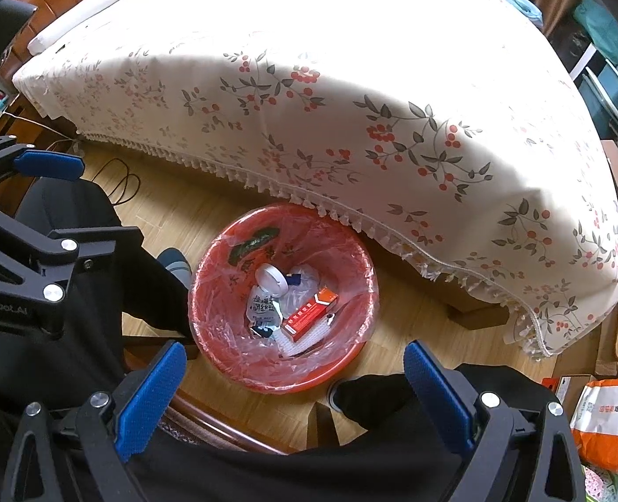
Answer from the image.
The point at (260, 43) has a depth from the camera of 0.231 metres.
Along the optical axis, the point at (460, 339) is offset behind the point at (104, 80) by 0.332 metres.
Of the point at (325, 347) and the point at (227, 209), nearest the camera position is the point at (325, 347).
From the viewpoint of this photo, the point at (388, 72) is 0.210 metres away.
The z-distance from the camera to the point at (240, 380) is 0.362 metres.
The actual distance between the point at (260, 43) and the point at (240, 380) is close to 0.445 metres.
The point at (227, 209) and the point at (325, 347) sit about 0.526 metres from each other.
